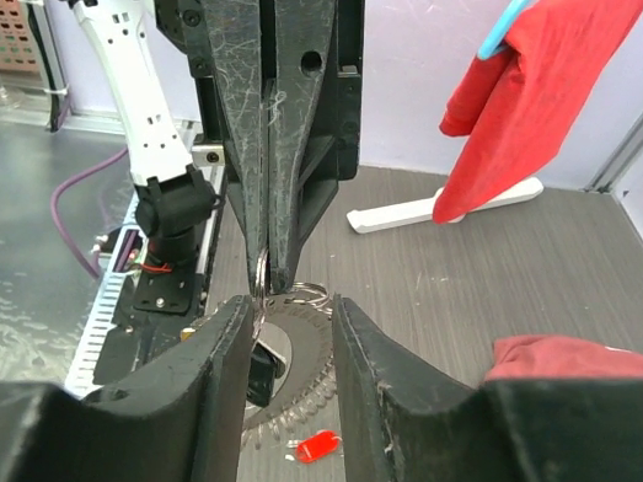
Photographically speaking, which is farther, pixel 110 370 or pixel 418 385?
pixel 110 370

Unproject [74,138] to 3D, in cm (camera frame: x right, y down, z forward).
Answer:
(-41.3, -17.2, 78.7)

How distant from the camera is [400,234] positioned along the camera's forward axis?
0.76 m

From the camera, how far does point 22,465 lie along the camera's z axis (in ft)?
0.10

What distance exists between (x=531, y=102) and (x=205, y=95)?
40.2cm

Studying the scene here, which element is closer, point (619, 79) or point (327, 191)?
point (327, 191)

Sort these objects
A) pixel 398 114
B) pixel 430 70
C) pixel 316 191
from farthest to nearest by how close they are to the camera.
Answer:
pixel 398 114, pixel 430 70, pixel 316 191

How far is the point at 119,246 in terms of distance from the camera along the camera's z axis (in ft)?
2.14

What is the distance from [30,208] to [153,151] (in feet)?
0.92

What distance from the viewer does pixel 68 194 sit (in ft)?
2.30

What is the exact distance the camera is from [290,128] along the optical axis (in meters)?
0.17

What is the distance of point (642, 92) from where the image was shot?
0.82 meters

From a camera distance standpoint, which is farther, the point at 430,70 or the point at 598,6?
the point at 430,70

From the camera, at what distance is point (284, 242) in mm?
164

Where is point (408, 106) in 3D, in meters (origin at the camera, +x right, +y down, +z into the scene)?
(0.150, -0.232, 0.842)

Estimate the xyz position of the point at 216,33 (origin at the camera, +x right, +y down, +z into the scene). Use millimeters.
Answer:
(-37, -73, 168)

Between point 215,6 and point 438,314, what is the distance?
1.855 ft

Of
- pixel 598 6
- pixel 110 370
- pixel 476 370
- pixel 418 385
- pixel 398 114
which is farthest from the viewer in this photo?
pixel 398 114

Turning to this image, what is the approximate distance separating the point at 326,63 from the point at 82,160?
686mm

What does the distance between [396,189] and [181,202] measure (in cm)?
40.6

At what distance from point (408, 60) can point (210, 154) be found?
0.64 m

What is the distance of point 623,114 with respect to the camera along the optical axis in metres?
0.85

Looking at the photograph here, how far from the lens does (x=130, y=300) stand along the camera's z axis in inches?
23.42
